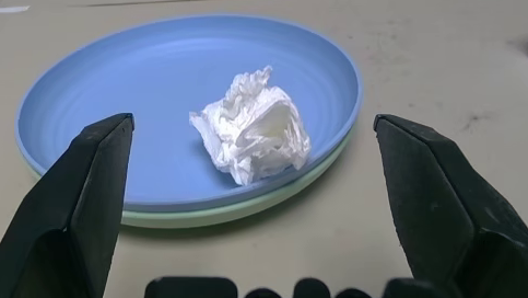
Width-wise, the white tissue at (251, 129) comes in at 4.4 centimeters.
